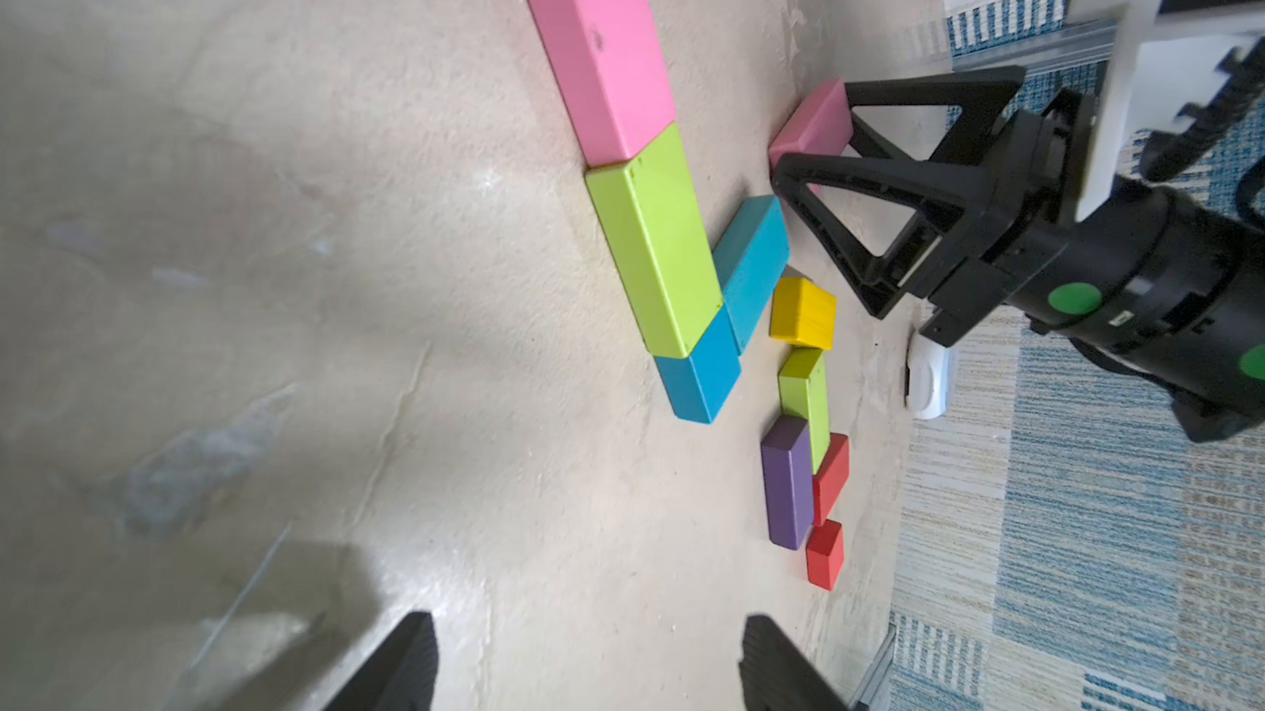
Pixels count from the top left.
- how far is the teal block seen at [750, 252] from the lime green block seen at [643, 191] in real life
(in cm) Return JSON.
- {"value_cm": 6.8}
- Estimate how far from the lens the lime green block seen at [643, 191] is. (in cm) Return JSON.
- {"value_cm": 12.6}
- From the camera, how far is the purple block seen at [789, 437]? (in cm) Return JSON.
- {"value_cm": 24.1}
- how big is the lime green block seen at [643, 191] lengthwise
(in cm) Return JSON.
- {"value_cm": 5.7}
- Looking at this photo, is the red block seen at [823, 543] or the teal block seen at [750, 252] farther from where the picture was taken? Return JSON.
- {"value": "red block"}
